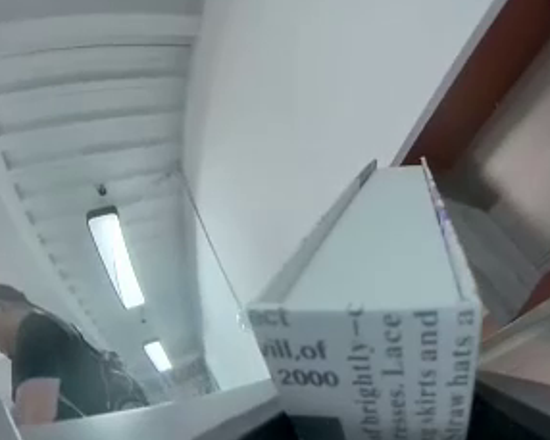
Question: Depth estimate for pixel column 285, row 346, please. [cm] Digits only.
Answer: 6.4

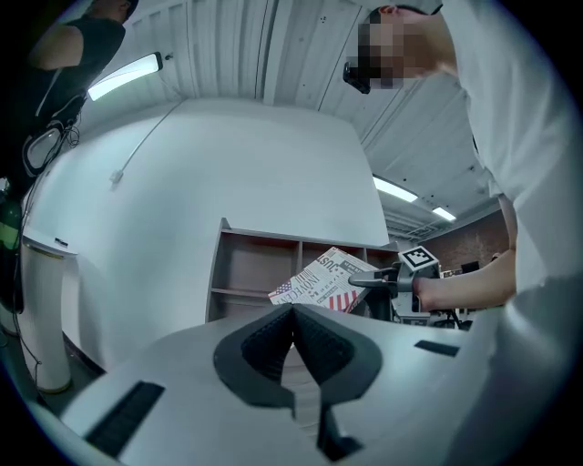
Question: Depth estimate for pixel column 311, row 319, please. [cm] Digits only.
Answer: 8.1

